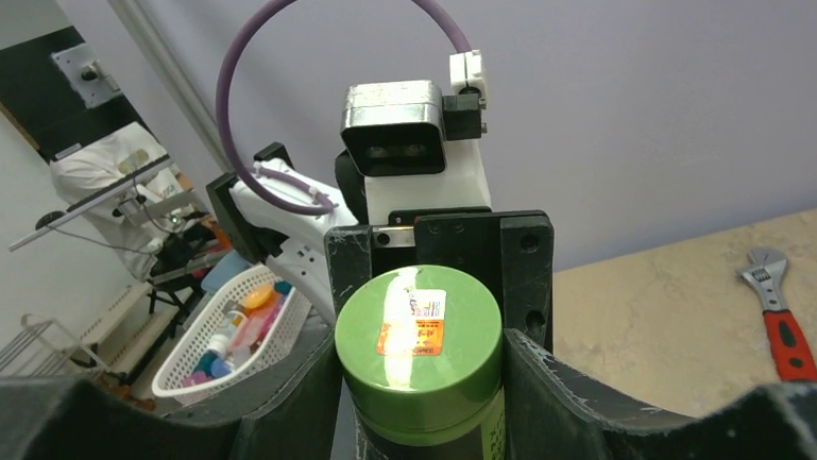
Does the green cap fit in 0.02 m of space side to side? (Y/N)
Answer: N
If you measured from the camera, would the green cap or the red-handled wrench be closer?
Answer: The green cap
